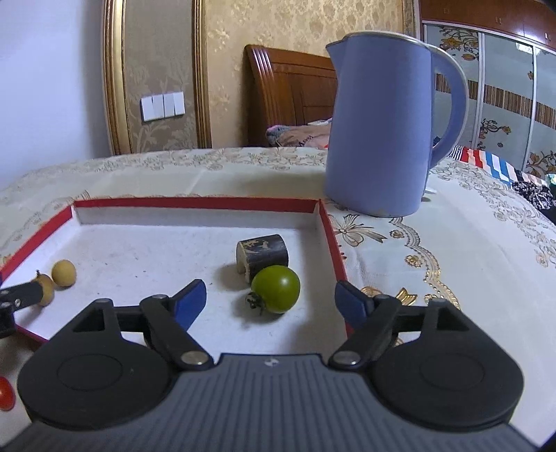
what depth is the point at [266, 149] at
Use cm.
55.9

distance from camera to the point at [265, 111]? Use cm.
107.6

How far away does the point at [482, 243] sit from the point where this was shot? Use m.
0.244

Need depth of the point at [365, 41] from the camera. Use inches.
9.2

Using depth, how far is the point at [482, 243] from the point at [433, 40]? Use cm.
358.3

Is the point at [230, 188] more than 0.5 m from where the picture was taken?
No

